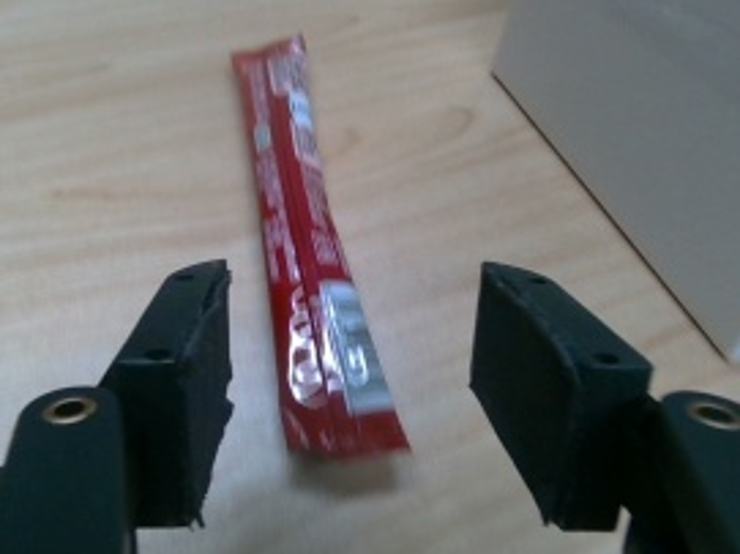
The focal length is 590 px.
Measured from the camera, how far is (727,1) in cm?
14.1

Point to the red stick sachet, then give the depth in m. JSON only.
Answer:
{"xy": [312, 263], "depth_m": 0.154}

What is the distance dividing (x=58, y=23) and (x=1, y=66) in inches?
1.22

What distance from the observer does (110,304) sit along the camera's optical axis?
0.152 m

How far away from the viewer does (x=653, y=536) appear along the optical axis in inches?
2.74

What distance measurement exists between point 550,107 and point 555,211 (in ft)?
0.120

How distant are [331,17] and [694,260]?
0.157 metres

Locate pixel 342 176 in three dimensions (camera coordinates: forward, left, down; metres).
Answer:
(0.189, 0.009, -0.032)

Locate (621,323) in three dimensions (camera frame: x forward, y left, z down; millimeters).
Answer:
(171, -68, 13)

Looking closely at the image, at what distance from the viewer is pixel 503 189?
0.194m

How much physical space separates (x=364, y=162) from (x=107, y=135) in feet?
0.279

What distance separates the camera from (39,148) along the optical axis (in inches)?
7.06

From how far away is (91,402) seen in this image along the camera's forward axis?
6.6 centimetres

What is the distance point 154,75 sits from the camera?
205 millimetres

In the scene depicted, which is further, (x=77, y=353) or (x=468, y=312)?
(x=468, y=312)

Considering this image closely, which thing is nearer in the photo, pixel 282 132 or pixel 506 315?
pixel 506 315

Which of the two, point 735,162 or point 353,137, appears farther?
point 353,137

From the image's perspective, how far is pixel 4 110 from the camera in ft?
0.613
